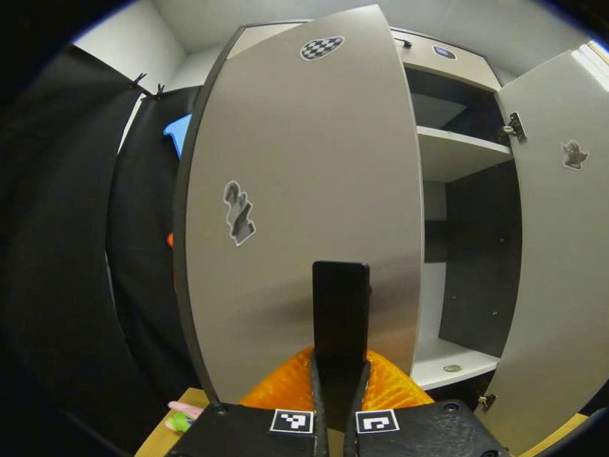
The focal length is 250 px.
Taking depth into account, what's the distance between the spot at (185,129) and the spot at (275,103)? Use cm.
69.2
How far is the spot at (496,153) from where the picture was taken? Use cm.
27.4
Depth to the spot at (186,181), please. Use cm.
22.3
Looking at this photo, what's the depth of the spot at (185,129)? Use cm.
71.2
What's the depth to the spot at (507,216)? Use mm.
302
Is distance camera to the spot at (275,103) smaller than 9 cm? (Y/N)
N
